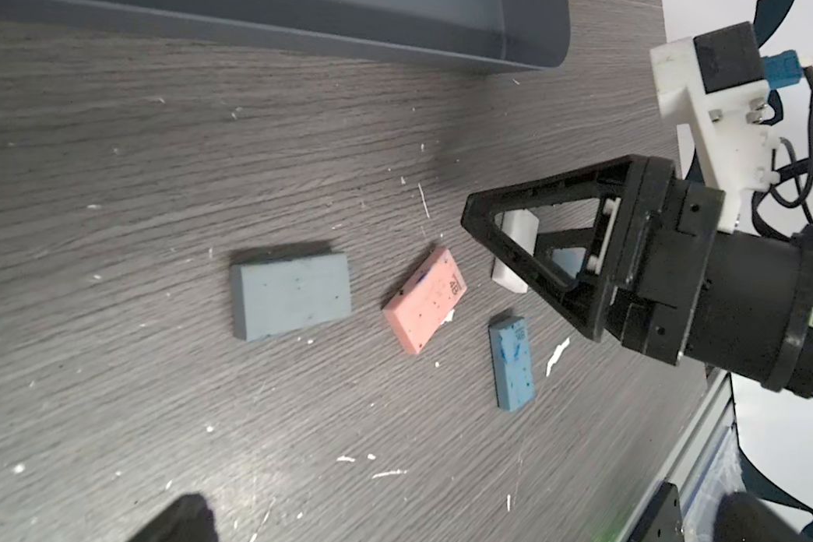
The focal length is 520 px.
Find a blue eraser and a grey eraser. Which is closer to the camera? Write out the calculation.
Blue eraser: at (511, 334), depth ≈ 29.8 cm
Grey eraser: at (287, 295), depth ≈ 19.3 cm
Compare the depths: 19.3 < 29.8
Answer: grey eraser
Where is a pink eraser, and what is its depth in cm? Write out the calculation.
Position in the image: (417, 311)
Opposite edges: (396, 335), (456, 266)
Apparent size = √((456 − 396)² + (335 − 266)²) = 91 px
Physical size ≈ 4.6 cm
Distance from the camera = focal length × physical size / apparent size = 520 × 4.6 / 91 = 26.3 cm
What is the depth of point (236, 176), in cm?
18.9
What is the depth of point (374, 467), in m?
0.232
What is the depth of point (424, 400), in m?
0.257
